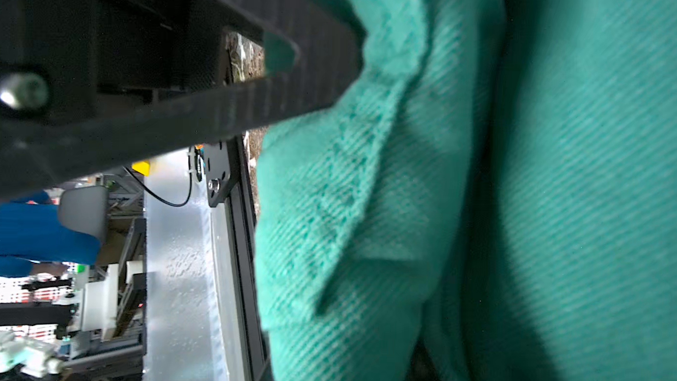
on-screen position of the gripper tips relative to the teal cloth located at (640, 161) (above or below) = Below
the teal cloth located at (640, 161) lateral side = Right
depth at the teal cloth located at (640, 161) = 5cm
